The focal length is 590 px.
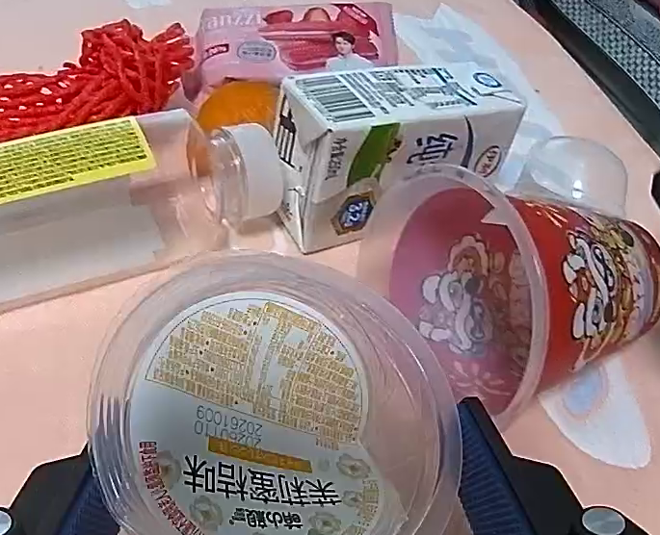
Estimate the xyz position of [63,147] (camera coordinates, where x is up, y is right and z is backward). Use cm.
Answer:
(4.3, -9.5, -19.3)

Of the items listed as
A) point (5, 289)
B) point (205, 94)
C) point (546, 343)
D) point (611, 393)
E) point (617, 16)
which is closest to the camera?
point (546, 343)

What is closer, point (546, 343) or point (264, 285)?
point (264, 285)

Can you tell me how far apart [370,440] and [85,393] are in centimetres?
12.7

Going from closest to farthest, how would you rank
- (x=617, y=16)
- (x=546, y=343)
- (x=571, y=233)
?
(x=546, y=343) < (x=571, y=233) < (x=617, y=16)

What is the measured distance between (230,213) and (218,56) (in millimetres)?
102

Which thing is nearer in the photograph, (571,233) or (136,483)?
(136,483)

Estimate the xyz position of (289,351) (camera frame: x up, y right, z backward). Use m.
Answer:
(-0.015, -0.007, -0.103)

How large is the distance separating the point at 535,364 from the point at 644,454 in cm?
10.5

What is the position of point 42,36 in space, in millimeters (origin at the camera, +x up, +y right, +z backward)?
(158, -194, -347)

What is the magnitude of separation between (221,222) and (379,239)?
0.074 meters

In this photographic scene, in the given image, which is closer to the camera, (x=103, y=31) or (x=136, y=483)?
(x=136, y=483)

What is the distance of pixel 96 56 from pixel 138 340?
0.660 ft

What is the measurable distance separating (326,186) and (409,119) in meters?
0.041

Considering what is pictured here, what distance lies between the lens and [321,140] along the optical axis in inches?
8.31

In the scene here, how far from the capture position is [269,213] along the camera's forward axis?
24.8 cm

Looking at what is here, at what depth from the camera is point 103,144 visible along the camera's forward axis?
0.655 feet

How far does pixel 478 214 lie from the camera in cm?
18.6

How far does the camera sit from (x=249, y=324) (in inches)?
4.09

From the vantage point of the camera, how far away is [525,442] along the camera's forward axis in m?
0.212

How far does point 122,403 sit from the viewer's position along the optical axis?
0.097 meters

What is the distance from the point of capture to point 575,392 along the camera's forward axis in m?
0.232

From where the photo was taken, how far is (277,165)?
23.6 centimetres
